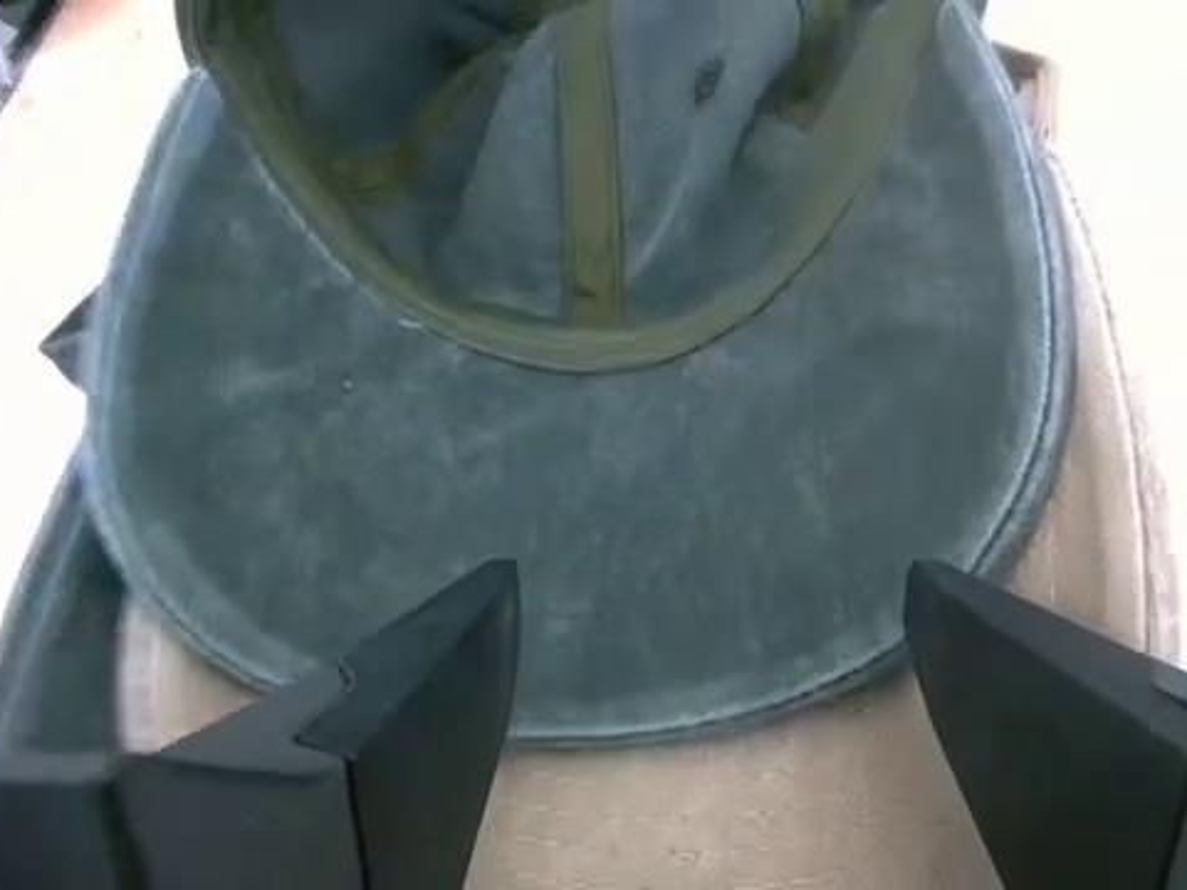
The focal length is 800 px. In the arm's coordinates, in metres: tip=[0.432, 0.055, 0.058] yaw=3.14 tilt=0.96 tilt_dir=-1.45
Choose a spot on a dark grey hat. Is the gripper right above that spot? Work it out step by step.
Dark grey hat: pixel (582, 300)
Spot straight below the gripper: (730, 645)
Offset right in the picture ≈ -0.030 m
Offset up in the picture ≈ 0.091 m
Picture right, in the arm's axes = (cos(yaw), sin(yaw)) = (cos(3.14), sin(3.14)) = (-1.000, 0.002)
Picture up, in the arm's axes = (-sin(yaw), cos(yaw)) = (-0.002, -1.000)
Move = offset right * picture right + offset up * picture up = -0.030 * (-1.000, 0.002) + 0.091 * (-0.002, -1.000) = (0.030, -0.091) m
Target = tip + move = (0.432, 0.055) + (0.030, -0.091) = (0.462, -0.036) m
Distance to move = sqrt(0.030^2 + (-0.091)^2) = 0.096 m
Lined up (within 0.02 m)? 0.096 >= 0.02, so no
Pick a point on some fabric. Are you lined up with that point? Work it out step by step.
Fabric: pixel (809, 802)
Spot straight below the gripper: (730, 645)
Offset right in the picture ≈ 0.010 m
Offset up in the picture ≈ -0.023 m
Picture right, in the arm's axes = (cos(yaw), sin(yaw)) = (cos(3.14), sin(3.14)) = (-1.000, 0.002)
Picture up, in the arm's axes = (-sin(yaw), cos(yaw)) = (-0.002, -1.000)
Move = offset right * picture right + offset up * picture up = 0.010 * (-1.000, 0.002) + (-0.023) * (-0.002, -1.000) = (-0.010, 0.023) m
Target = tip + move = (0.432, 0.055) + (-0.010, 0.023) = (0.422, 0.078) m
Distance to move = sqrt((-0.010)^2 + 0.023^2) = 0.025 m
Lined up (within 0.02 m)? 0.025 >= 0.02, so no
